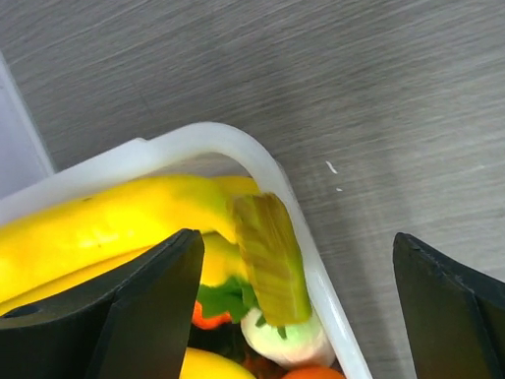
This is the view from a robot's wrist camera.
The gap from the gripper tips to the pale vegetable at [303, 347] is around eleven centimetres.
